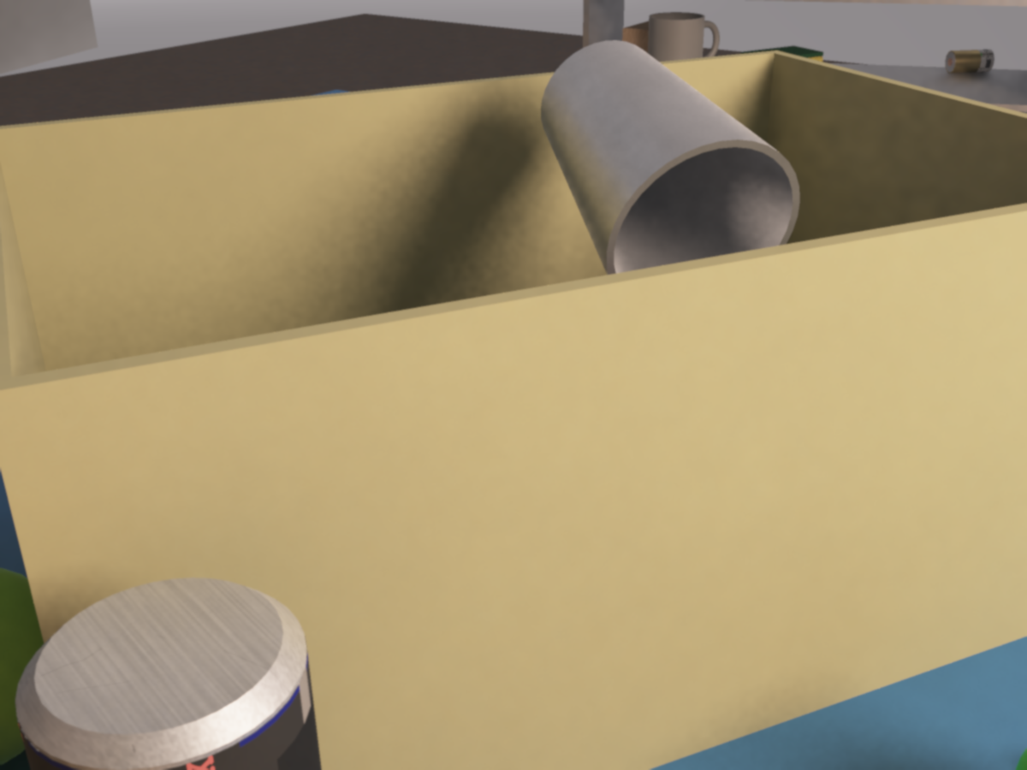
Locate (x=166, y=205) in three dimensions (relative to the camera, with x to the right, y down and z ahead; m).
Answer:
(-0.148, -0.077, 0.478)

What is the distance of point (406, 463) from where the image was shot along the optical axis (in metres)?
0.28

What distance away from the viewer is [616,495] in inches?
12.12

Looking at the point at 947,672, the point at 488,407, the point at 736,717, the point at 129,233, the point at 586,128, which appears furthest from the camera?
the point at 129,233

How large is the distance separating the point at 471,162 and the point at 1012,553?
0.29 metres

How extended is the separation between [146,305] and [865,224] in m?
0.33

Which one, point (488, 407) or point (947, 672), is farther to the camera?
point (947, 672)

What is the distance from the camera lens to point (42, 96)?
4.33 metres

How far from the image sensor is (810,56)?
5.415 ft

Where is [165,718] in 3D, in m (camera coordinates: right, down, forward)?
(-0.060, 0.058, 0.194)

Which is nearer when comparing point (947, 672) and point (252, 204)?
point (947, 672)

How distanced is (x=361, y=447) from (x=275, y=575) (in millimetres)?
39

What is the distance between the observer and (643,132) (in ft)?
1.33

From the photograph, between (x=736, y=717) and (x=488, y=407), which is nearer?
(x=488, y=407)

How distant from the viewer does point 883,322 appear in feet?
1.06

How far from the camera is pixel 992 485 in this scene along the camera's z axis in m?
0.37

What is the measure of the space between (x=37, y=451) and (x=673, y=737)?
21.8 centimetres

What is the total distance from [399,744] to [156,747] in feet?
0.43

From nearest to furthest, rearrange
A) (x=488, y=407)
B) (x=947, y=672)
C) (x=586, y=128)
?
1. (x=488, y=407)
2. (x=947, y=672)
3. (x=586, y=128)

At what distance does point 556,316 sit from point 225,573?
0.10m

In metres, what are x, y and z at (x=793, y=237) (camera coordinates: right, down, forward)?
(0.146, -0.077, 0.584)

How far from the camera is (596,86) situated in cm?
44.2

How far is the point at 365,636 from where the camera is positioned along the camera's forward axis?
292 millimetres
